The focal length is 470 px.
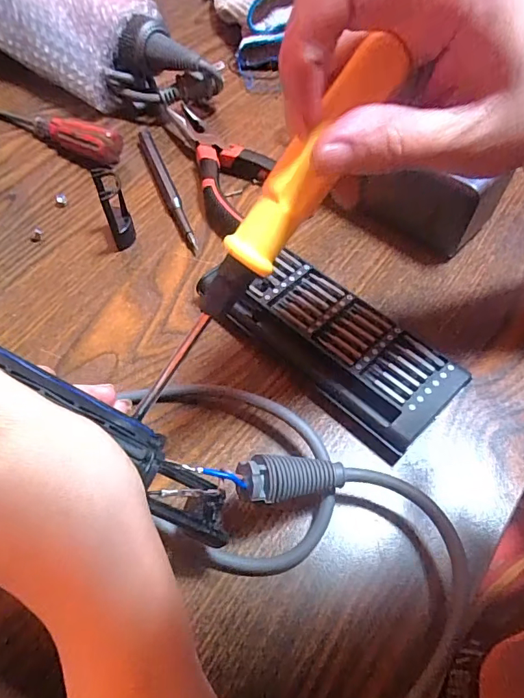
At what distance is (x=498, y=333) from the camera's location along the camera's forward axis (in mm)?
289

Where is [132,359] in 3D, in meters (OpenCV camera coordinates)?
(-0.078, 0.007, 0.276)

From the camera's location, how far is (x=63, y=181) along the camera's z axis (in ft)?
1.207

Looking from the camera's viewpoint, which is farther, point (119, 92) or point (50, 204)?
point (119, 92)

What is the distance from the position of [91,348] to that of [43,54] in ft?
0.927

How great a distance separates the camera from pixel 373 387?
251mm

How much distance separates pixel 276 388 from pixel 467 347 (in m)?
0.118

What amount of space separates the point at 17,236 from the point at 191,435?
20.4 centimetres

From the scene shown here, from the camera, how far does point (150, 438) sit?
0.173m

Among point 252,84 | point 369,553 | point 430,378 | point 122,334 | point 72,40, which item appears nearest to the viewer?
point 369,553

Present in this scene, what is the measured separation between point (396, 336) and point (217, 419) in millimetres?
111

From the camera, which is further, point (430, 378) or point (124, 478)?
point (430, 378)

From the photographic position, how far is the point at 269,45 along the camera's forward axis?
444 millimetres

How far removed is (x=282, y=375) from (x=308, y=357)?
0.018 m

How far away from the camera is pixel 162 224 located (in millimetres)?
343

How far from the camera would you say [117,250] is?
32.6cm

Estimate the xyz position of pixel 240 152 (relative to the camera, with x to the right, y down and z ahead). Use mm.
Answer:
(-17, -145, 364)

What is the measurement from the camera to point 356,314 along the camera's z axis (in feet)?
0.923

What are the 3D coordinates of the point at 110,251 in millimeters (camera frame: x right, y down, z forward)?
(-105, -66, 325)

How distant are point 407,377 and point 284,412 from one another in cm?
7.2

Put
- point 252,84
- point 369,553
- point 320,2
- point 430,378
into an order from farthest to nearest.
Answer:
point 252,84
point 430,378
point 369,553
point 320,2

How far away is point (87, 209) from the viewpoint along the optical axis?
0.350m
